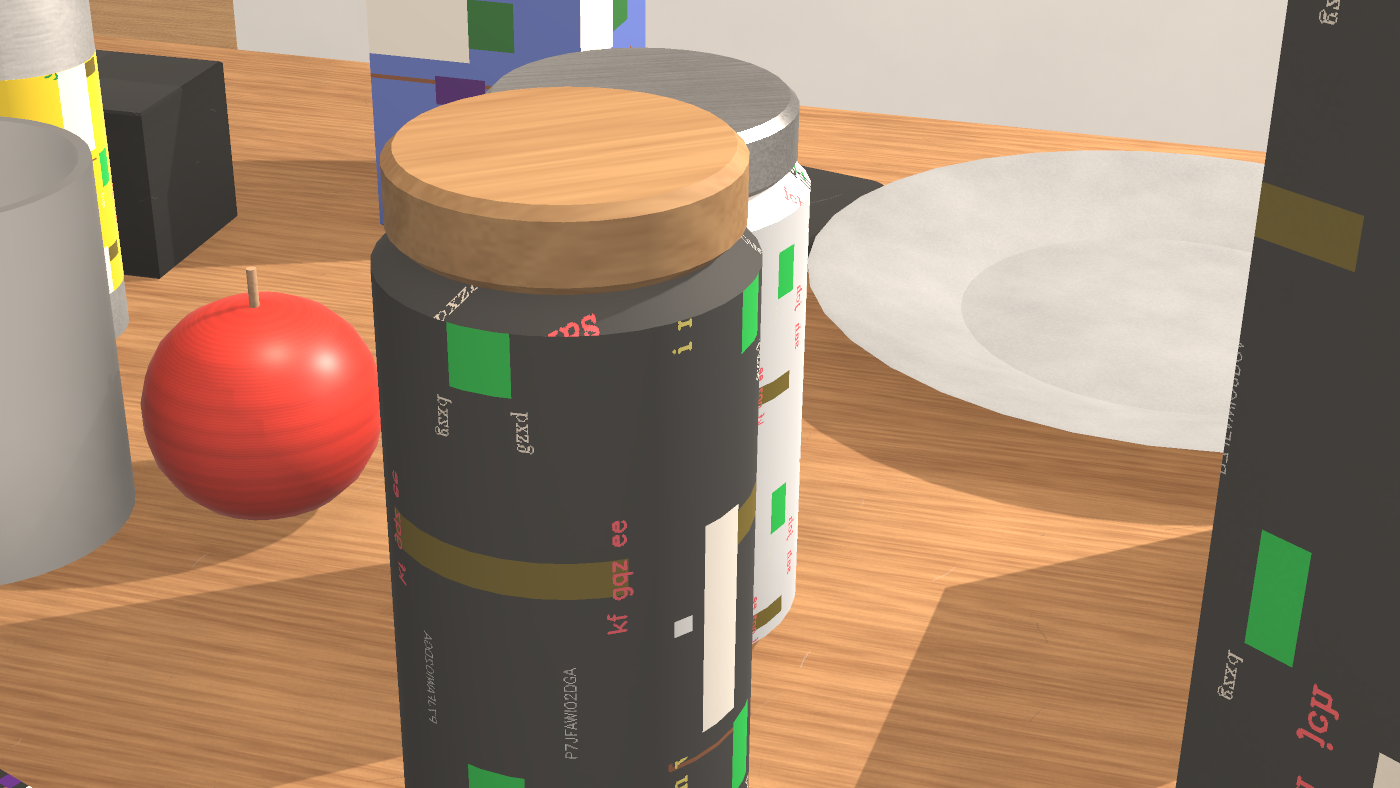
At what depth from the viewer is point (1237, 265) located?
67.5cm

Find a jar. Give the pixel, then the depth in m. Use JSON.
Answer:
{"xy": [570, 440], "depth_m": 0.326}

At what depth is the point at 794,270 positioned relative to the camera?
1.440ft

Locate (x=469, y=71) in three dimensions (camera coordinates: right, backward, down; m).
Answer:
(-0.075, -0.673, -0.106)

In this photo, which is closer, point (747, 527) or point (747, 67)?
point (747, 527)

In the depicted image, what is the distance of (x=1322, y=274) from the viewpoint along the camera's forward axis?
25.6 cm

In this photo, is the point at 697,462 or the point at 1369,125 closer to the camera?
the point at 1369,125

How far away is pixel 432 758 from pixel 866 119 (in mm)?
491

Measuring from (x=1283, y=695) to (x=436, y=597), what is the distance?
0.142m

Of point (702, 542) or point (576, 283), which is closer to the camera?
point (576, 283)

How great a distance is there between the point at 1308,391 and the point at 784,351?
19.1 centimetres

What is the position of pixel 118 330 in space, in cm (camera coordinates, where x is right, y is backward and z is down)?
(-17.7, -62.6, -1.9)

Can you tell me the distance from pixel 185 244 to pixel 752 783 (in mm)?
331

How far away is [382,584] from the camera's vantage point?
0.502m

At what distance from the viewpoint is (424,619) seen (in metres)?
0.354

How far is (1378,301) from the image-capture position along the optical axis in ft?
0.822

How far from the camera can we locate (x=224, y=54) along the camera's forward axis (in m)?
0.878

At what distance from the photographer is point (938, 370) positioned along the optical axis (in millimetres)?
577
